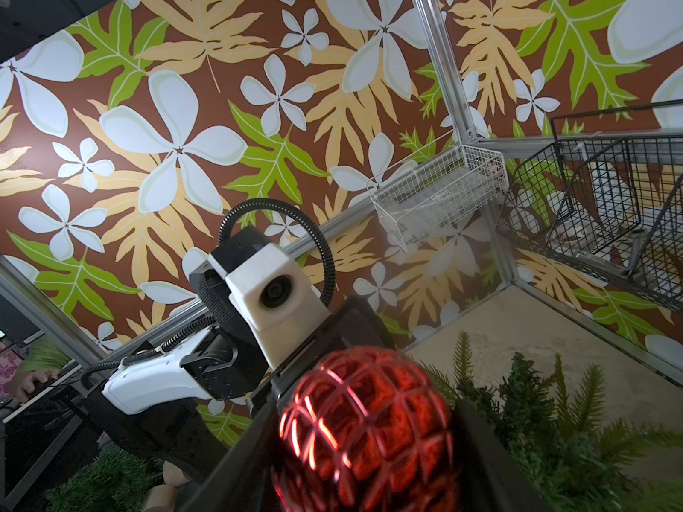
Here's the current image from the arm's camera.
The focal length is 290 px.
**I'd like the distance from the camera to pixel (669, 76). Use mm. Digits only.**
292

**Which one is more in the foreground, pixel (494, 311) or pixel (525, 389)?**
pixel (525, 389)

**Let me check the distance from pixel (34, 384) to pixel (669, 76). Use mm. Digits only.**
1473

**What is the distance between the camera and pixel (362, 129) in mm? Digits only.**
668

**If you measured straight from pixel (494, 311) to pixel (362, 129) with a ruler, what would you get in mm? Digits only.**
564

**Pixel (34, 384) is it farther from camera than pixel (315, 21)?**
yes

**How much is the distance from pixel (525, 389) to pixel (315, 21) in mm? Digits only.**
693

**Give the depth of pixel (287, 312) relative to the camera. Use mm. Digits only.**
167

